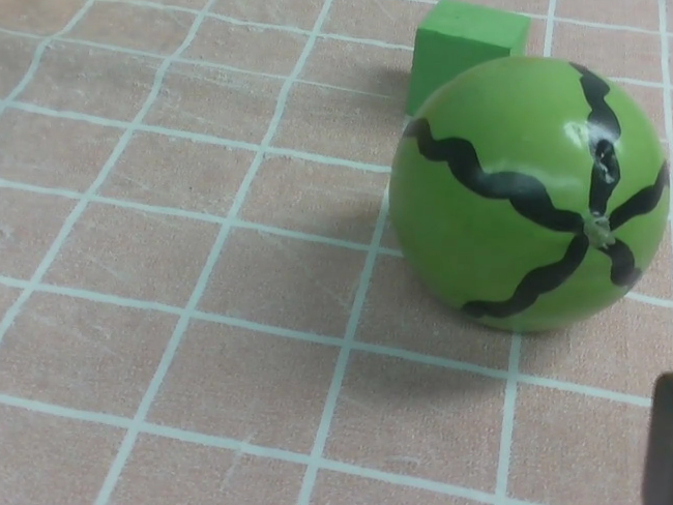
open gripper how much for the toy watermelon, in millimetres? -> 72 mm
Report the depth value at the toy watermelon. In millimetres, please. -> 231 mm
